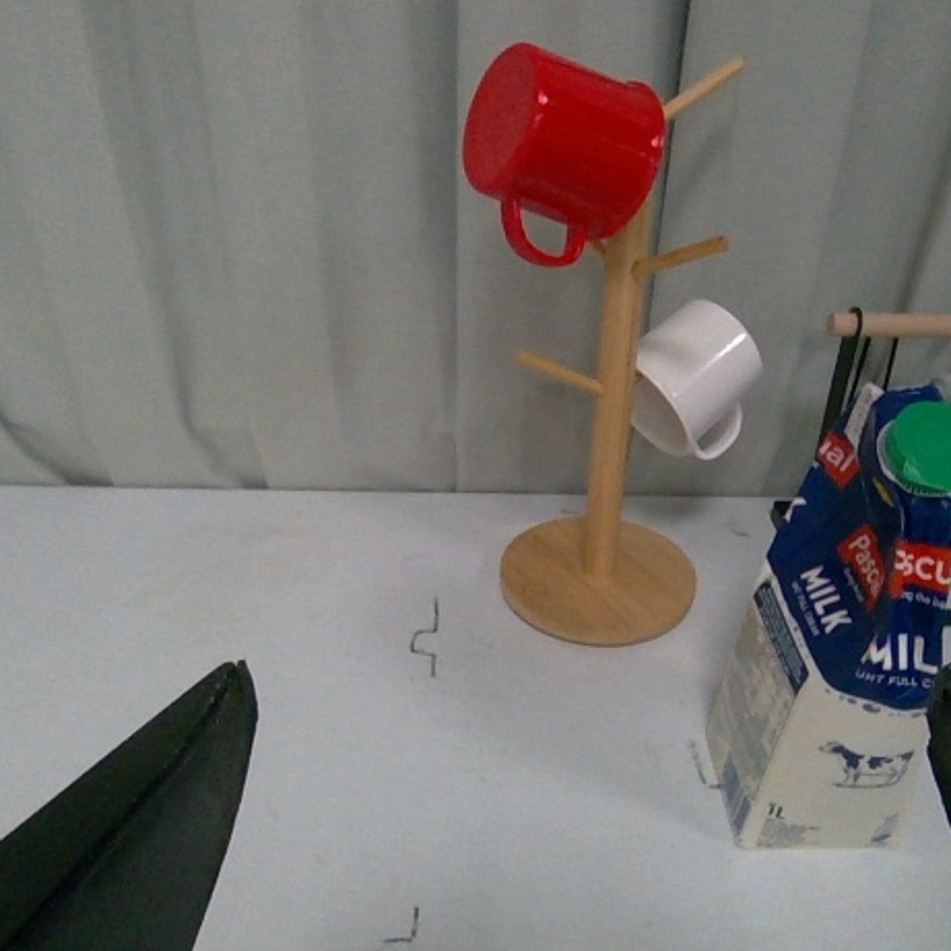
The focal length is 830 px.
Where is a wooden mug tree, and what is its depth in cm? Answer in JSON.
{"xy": [609, 403], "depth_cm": 45.5}
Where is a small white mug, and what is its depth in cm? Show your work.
Location: (696, 370)
Edges: (666, 453), (718, 305)
Size in pixels = √((718 - 666)² + (453 - 305)²) = 157 px
Actual size ≈ 9.0 cm
Distance from the camera = focal length · actual size / size in pixels = 830 · 9.0 / 157 = 47.6 cm
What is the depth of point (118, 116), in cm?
45.0
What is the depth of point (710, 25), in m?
0.427
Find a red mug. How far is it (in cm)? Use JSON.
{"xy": [564, 124], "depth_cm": 33.9}
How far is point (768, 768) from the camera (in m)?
0.340
